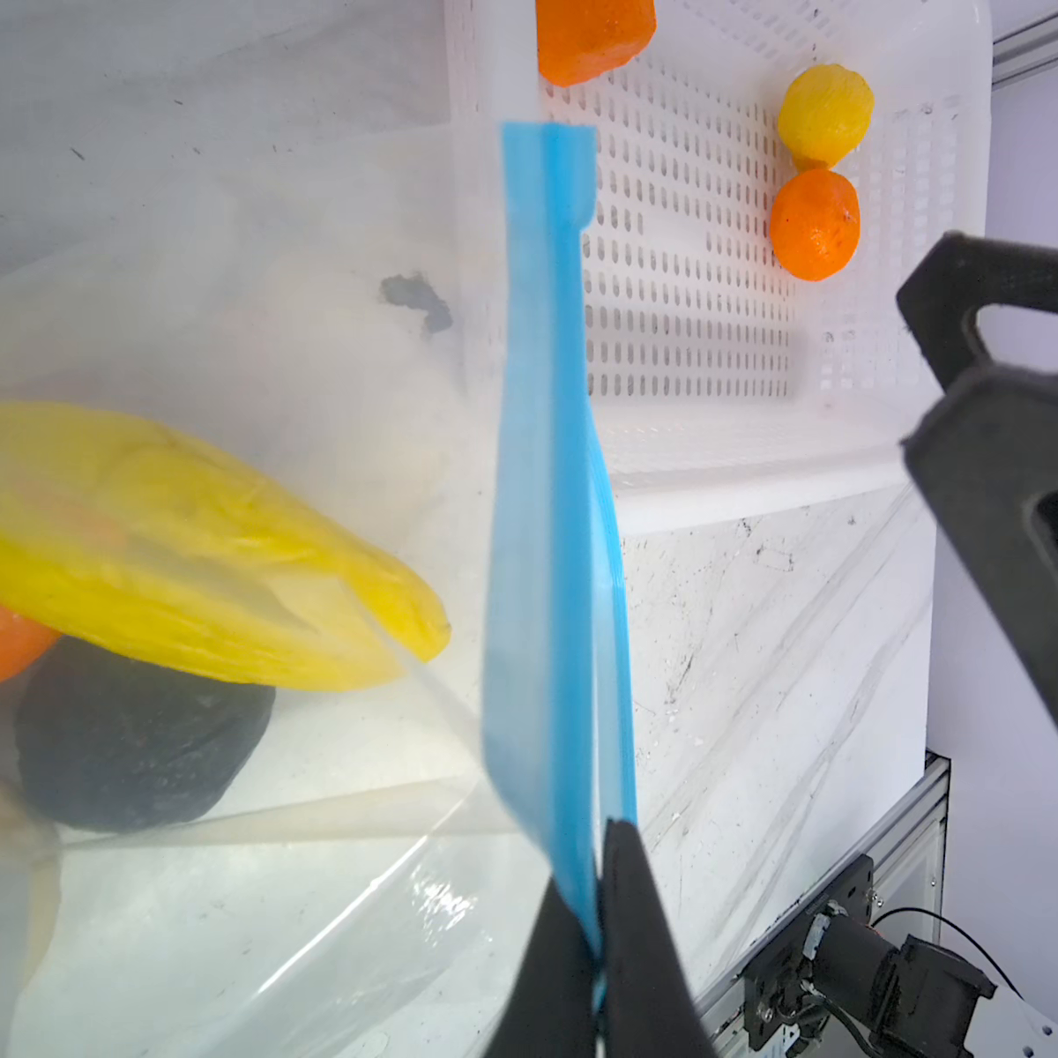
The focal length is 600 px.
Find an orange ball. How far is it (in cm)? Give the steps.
Pixel: (815, 207)
Endpoints: (770, 224), (860, 224)
Size in pixels = 860 - 770 = 90 px
True size: about 5.4 cm
Distance from the camera = focal length * true size / size in pixels = 600 * 5.4 / 90 = 36.0 cm
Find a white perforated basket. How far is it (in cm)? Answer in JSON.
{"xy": [763, 387], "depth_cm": 41.0}
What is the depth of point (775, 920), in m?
0.491
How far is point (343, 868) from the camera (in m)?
0.250
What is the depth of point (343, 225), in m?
0.225
